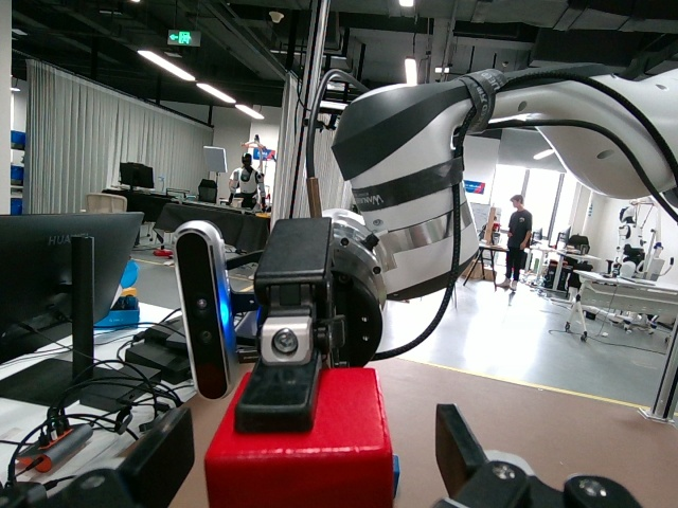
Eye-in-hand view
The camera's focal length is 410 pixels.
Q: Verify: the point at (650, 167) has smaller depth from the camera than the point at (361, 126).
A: no
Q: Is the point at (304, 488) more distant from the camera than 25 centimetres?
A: no
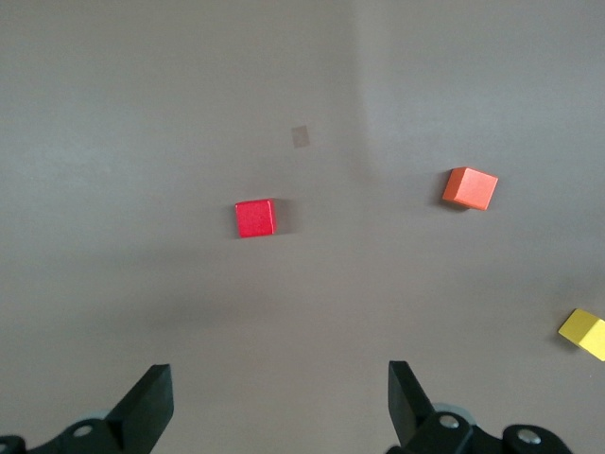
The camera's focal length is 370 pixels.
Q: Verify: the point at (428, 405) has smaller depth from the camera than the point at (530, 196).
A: yes
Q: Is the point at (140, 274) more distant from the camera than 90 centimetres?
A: no
